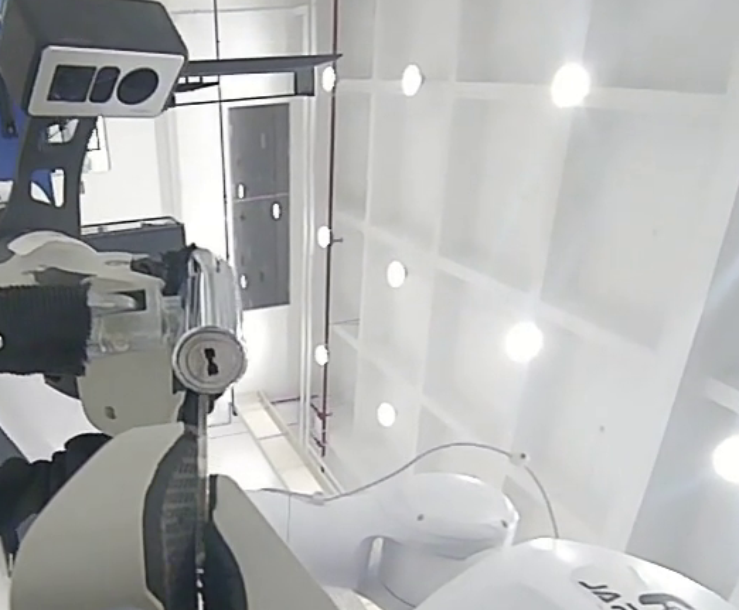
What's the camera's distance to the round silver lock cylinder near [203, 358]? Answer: 0.16 metres.
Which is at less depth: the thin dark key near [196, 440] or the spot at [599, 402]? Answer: The thin dark key near [196, 440].
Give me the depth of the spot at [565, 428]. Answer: 4.90 metres.
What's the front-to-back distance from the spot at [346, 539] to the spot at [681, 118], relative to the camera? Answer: 3.55 metres.
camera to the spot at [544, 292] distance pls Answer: 5.00 metres.
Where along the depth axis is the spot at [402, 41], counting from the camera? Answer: 6.10 metres.
